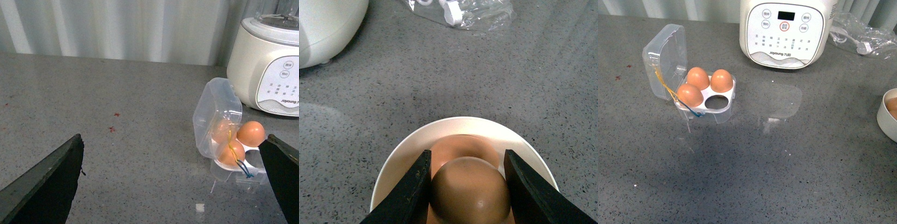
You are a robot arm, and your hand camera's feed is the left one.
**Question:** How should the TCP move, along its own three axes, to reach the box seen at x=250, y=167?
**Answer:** Right by 13.1 cm; down by 17.3 cm; forward by 13.9 cm.

